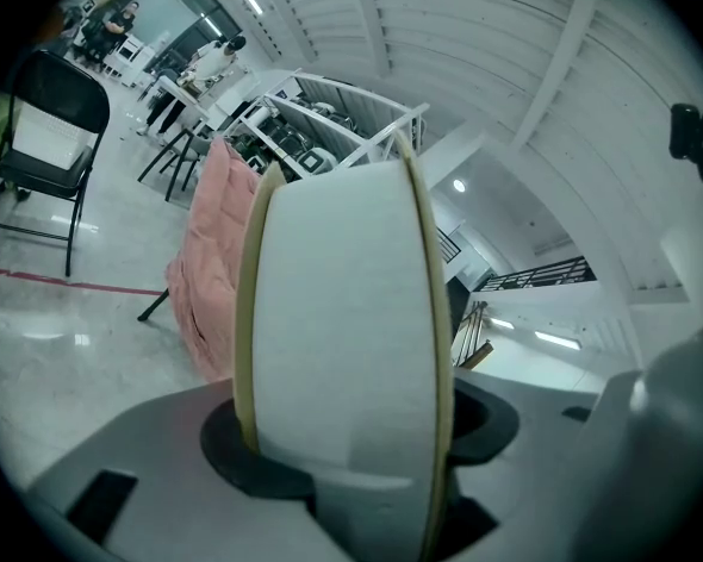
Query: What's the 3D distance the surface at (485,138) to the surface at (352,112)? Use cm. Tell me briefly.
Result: I get 140 centimetres.
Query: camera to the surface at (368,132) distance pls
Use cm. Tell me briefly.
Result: 162 centimetres.
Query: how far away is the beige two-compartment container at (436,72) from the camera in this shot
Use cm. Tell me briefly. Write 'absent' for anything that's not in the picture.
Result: absent
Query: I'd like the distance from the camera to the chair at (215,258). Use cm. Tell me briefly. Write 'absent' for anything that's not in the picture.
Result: About 47 centimetres.
